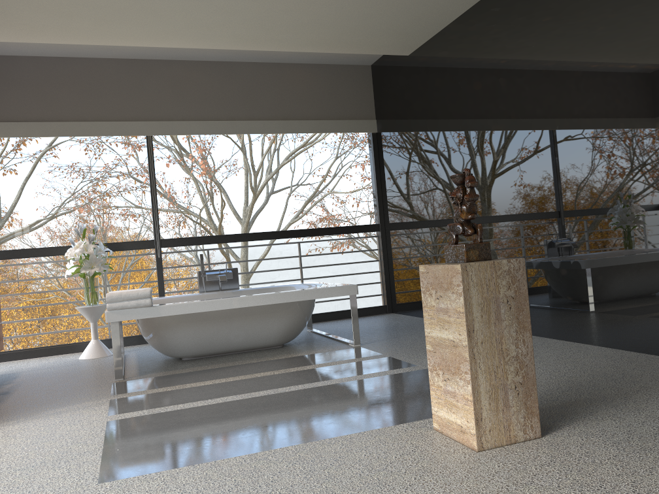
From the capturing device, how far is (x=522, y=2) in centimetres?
435

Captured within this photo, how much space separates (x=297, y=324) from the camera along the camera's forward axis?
496cm

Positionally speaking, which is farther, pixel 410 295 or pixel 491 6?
pixel 410 295

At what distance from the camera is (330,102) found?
267 inches

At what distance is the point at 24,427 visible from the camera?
3067mm

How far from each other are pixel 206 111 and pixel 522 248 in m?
3.67

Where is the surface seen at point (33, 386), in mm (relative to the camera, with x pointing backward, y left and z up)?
(-4218, 2155, -1015)

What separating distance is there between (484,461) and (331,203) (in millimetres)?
6892

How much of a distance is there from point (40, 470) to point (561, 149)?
3.66 m

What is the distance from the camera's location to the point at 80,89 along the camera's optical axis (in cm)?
590

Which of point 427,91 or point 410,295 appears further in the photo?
point 410,295

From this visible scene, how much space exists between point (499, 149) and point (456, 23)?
4.34ft

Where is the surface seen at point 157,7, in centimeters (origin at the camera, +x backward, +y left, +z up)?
(-445, 132, 185)

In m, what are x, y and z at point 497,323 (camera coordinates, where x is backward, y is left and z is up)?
(-2.20, -0.64, -0.29)

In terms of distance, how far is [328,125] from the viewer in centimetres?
676

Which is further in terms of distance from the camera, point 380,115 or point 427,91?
point 380,115

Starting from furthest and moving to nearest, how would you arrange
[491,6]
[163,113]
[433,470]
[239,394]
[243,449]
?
[163,113] > [491,6] > [239,394] > [243,449] > [433,470]

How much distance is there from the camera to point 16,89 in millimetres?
5707

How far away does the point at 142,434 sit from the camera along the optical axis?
2.76 meters

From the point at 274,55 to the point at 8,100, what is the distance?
2.72 meters

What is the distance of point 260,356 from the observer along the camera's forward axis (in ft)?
15.3

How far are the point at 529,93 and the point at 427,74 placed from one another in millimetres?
1583

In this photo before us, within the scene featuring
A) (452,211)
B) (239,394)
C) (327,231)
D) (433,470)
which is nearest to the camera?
(433,470)
